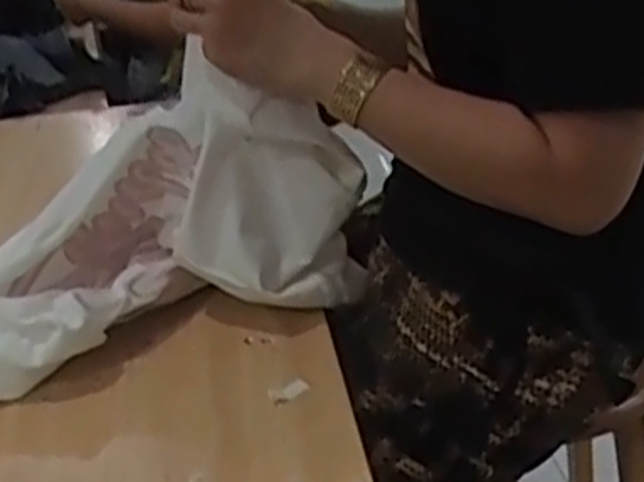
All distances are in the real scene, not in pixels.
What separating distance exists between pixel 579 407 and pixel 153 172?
398 mm

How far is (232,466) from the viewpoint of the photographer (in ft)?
2.04

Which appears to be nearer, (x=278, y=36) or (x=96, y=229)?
(x=278, y=36)

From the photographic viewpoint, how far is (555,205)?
629mm

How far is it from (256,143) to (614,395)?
33.9 centimetres

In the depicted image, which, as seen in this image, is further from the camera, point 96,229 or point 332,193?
point 96,229

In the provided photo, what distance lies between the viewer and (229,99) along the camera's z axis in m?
0.71

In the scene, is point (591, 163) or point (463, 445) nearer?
point (591, 163)

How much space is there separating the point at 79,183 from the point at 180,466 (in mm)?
263

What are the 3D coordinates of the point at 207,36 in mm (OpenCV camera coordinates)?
(-82, -148, 676)

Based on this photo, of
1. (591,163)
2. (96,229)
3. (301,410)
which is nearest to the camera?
(591,163)

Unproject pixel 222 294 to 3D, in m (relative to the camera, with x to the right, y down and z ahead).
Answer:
(-0.082, 0.045, 0.780)

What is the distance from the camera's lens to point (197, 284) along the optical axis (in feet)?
2.55

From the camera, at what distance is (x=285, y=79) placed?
683 millimetres

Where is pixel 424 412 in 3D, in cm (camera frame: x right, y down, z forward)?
(7.8, 13.0, 70.8)

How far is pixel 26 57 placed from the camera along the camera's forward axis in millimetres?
1467

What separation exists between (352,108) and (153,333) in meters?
0.26

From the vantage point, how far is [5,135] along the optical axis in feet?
4.20

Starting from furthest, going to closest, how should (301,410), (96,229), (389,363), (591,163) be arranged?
1. (96,229)
2. (389,363)
3. (301,410)
4. (591,163)

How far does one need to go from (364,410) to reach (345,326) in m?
0.08

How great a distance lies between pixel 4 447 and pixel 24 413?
0.04 metres

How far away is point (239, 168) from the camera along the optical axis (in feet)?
2.44

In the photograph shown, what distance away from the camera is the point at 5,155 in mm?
1219
